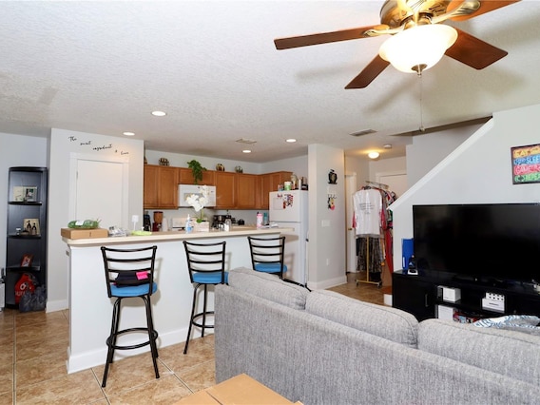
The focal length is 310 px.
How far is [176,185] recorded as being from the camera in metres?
5.62

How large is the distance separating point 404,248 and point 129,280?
3182mm

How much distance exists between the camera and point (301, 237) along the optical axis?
5.40 m

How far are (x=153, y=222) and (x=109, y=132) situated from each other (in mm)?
1853

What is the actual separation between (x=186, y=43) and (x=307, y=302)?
1803 millimetres

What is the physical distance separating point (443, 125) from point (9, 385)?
5454mm

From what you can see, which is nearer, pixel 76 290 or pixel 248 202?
pixel 76 290

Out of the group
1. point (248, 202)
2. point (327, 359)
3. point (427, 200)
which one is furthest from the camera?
point (248, 202)

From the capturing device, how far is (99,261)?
2635 millimetres

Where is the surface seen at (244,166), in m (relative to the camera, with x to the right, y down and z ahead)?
(-0.58, -0.82, 7.06)

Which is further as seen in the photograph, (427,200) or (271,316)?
(427,200)

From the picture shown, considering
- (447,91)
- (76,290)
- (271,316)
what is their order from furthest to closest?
(447,91), (76,290), (271,316)

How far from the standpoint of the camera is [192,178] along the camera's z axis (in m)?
5.84

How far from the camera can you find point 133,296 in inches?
93.8

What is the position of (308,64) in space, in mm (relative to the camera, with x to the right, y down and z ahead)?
(297, -1069, 2393)

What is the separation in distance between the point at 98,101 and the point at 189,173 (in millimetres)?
2750

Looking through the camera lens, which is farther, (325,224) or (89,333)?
(325,224)

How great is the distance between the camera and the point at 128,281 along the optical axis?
94.2 inches

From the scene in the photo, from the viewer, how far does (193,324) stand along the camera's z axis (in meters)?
3.02

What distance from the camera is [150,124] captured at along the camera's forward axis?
12.9ft

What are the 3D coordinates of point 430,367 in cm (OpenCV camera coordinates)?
(53, 55, 104)

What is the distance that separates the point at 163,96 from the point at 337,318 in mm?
2596

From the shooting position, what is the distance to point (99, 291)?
2648 mm
